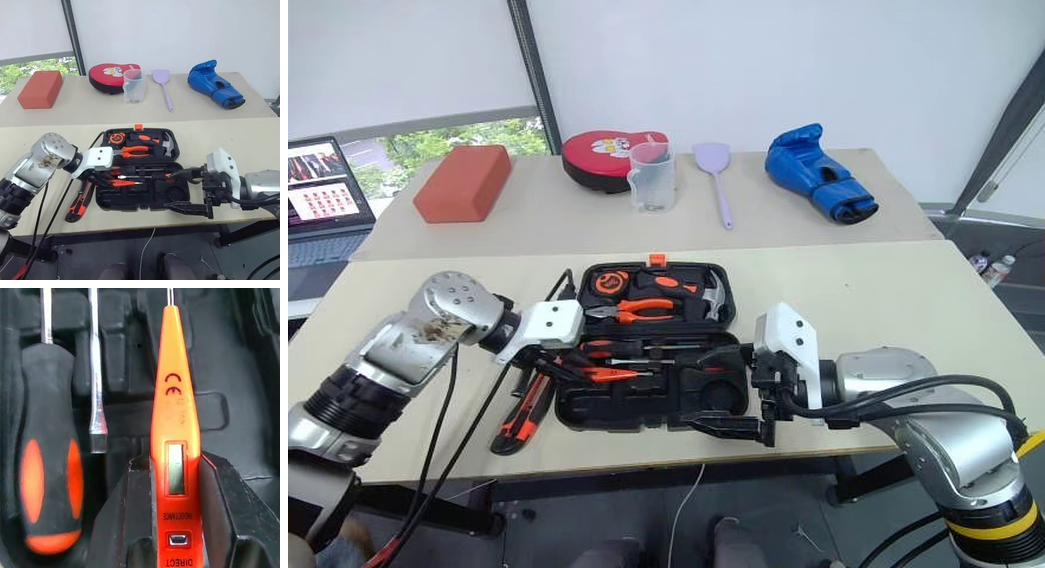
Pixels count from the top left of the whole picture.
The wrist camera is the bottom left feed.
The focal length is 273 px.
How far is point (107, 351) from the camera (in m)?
0.126
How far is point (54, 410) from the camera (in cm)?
11.4
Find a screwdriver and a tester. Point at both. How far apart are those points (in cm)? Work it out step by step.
Screwdriver: pixel (49, 487), depth ≈ 10.5 cm
Tester: pixel (169, 453), depth ≈ 8.8 cm
Difference across the image ≈ 4.7 cm
Depth difference = 10.5 - 8.8 = 1.7 cm
Total distance = √(difference across the image² + depth difference²) = √(4.7² + 1.7²) = 5.0 cm
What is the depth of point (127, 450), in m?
0.123
